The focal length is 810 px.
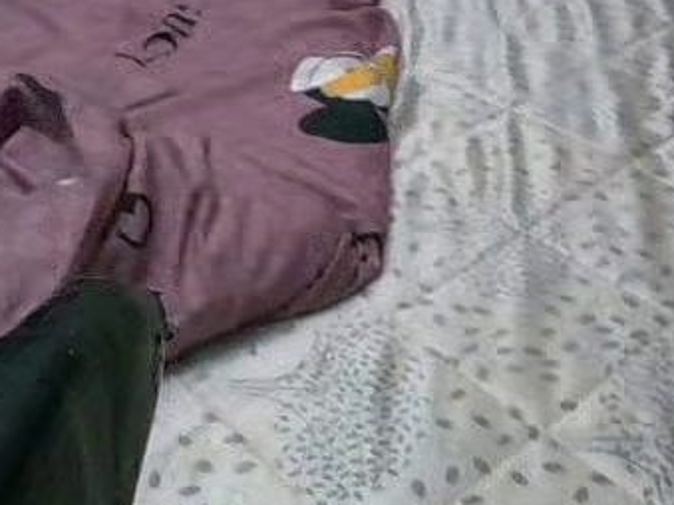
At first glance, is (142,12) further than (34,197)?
Yes

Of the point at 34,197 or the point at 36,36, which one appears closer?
the point at 34,197

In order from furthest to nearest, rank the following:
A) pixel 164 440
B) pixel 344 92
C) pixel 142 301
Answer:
1. pixel 344 92
2. pixel 164 440
3. pixel 142 301

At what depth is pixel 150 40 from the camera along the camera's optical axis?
0.61m

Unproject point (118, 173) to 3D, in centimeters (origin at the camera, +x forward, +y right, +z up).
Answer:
(36.2, -9.6, 3.4)

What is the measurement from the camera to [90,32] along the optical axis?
0.63 meters

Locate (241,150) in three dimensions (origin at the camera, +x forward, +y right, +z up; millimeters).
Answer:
(481, -56, 60)

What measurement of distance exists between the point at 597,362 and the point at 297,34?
1.141ft

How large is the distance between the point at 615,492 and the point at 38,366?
304mm

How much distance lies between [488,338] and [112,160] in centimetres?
19.5

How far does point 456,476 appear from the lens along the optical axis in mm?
338

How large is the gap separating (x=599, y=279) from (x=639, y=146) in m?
0.13

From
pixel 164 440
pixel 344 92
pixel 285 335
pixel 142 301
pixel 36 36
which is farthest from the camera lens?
pixel 36 36

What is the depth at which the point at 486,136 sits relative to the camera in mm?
530

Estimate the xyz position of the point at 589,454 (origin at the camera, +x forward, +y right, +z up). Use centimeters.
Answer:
(34.1, 10.8, -8.6)

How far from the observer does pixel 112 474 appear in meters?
0.09

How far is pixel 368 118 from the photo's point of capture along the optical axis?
0.51 m

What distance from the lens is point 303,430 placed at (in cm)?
35.7

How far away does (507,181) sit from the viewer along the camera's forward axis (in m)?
0.49

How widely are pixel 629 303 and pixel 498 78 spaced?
23.6cm

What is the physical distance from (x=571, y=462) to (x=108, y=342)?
29.6 cm

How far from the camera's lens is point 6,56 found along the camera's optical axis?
61.5 centimetres

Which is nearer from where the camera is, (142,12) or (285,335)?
(285,335)
